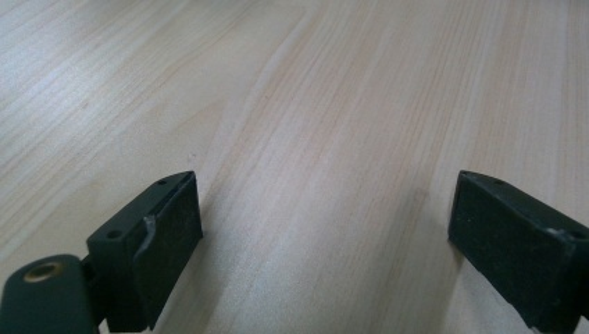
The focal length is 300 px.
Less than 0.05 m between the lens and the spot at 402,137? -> No
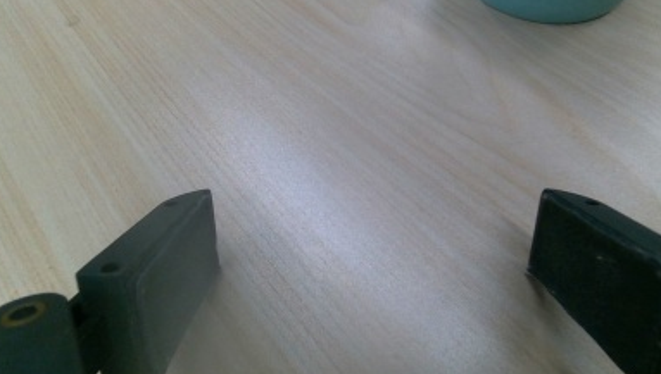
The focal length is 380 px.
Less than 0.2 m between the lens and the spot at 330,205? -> Yes
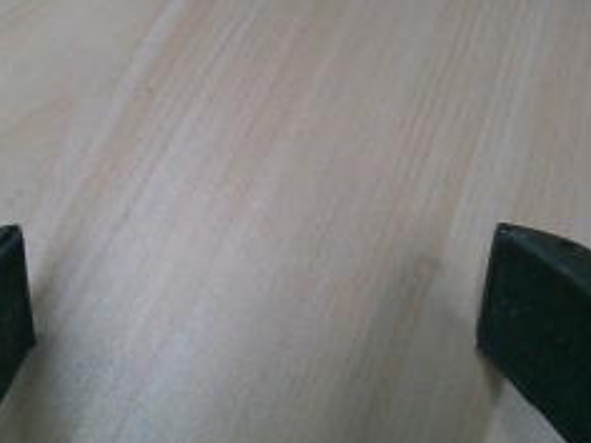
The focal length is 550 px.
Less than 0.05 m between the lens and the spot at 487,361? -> No
